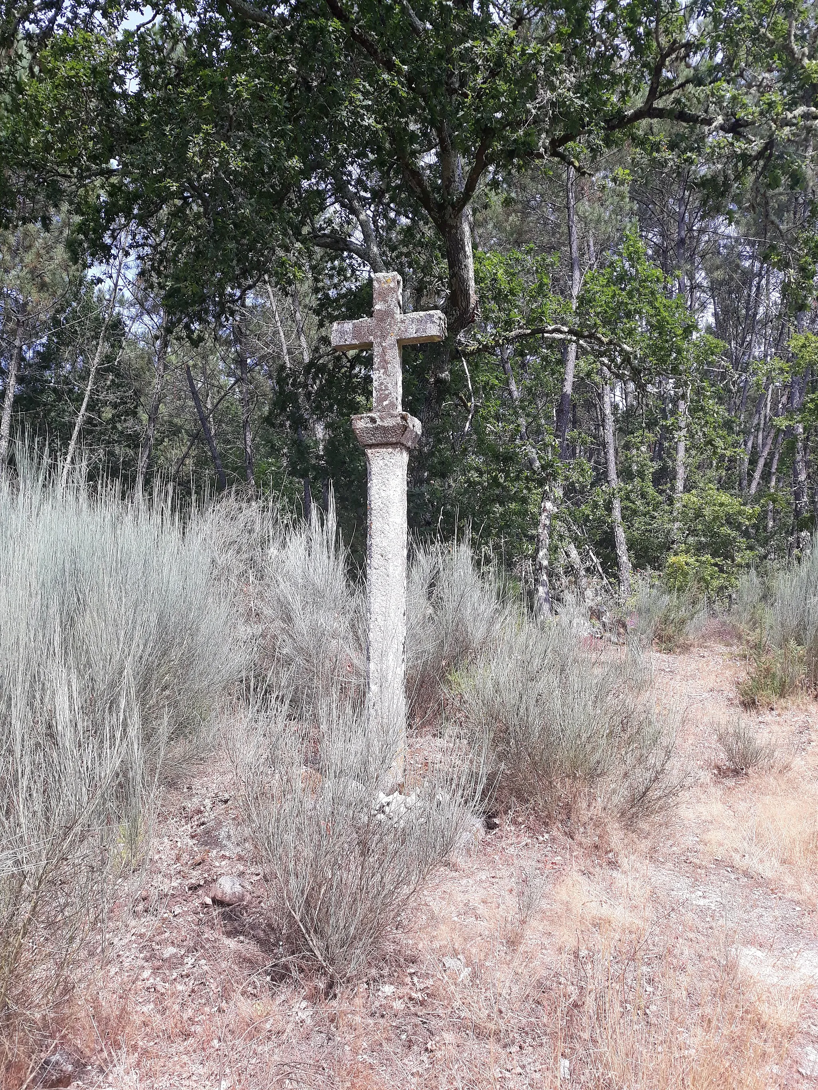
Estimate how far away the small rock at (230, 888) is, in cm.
267.0
